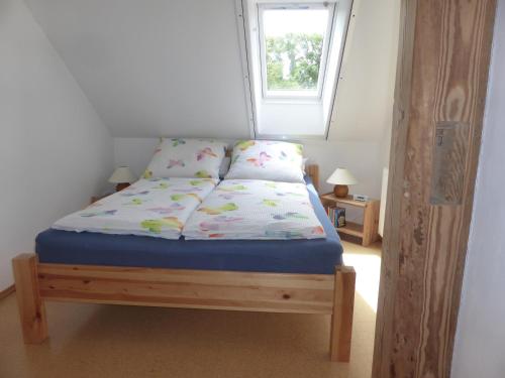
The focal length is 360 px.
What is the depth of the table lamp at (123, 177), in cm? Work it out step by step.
Endpoints: (109, 182), (129, 167)
Physical size ≈ 23.7 cm
Size in the image = √((129 - 109)² + (182 - 167)²) = 25 px
Depth = focal length · physical size / size in the image = 360 · 23.7 / 25 = 341.3 cm
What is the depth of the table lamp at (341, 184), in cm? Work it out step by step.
Endpoints: (350, 172), (333, 193)
Physical size ≈ 23.8 cm
Size in the image = √((350 - 333)² + (193 - 172)²) = 27 px
Depth = focal length · physical size / size in the image = 360 · 23.8 / 27 = 317.3 cm
